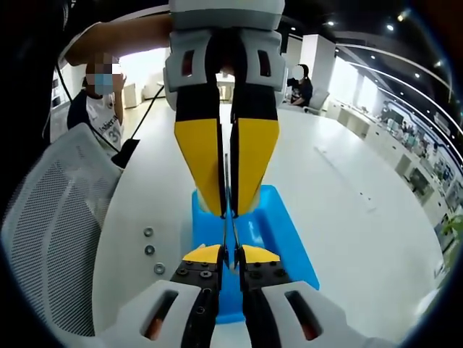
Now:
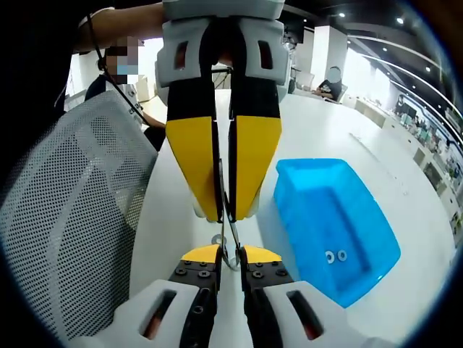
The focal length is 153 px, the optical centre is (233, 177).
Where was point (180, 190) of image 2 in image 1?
[131, 208]
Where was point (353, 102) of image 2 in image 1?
[337, 110]
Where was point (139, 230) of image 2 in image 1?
[102, 237]
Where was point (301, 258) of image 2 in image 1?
hidden
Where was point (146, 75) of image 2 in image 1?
[134, 81]
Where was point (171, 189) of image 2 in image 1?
[125, 207]
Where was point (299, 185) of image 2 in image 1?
hidden
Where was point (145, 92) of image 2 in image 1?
[132, 98]
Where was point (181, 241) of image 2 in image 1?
[126, 248]
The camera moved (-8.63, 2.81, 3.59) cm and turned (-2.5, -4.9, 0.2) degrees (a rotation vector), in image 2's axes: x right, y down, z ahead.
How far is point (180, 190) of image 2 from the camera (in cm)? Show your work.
Same point in image 1: (131, 208)
Lens distortion: too large to triangulate
Depth ~ 20.3 cm
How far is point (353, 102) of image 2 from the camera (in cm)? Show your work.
Same point in image 1: (337, 110)
Lens distortion: too large to triangulate
Depth ~ 200.2 cm
